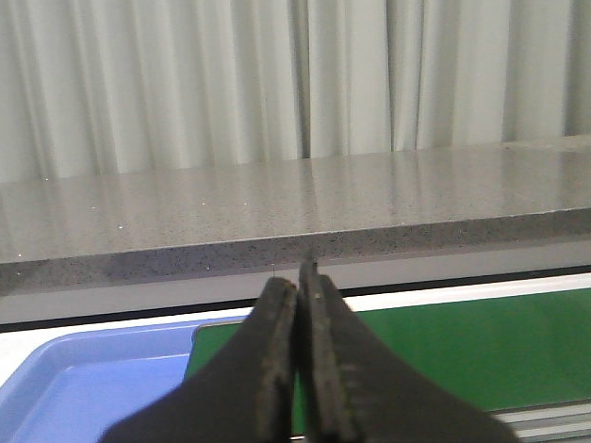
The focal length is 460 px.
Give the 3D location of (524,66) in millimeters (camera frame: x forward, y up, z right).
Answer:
(1243, 421, 621)

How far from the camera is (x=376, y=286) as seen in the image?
0.64 m

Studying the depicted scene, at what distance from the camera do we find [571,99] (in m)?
1.25

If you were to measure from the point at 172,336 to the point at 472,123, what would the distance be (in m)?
1.05

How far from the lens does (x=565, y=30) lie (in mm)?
1188

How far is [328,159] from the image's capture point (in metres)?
1.21

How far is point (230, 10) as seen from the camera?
1.10 metres

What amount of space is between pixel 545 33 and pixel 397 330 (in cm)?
113.0

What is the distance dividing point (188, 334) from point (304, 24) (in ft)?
2.99

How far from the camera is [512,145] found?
1.19 meters

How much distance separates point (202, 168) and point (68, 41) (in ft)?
1.47

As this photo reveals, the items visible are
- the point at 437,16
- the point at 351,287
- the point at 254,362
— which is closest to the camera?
the point at 254,362

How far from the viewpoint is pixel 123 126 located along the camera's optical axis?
47.11 inches

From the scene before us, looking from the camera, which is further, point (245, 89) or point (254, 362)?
point (245, 89)

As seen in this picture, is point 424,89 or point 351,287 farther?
point 424,89

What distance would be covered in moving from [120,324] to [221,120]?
2.357 feet

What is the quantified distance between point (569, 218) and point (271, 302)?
2.098ft

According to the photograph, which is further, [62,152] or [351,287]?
[62,152]

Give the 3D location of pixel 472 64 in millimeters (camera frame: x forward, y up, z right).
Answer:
(1210, 415, 468)

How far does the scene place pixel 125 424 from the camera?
0.205 ft

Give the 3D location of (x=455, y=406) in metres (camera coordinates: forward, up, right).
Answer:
(0.066, -0.026, 0.022)

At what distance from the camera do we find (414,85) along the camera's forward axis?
1201 mm

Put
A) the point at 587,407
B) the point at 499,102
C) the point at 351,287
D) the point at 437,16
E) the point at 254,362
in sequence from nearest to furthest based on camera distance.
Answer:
the point at 254,362
the point at 587,407
the point at 351,287
the point at 437,16
the point at 499,102
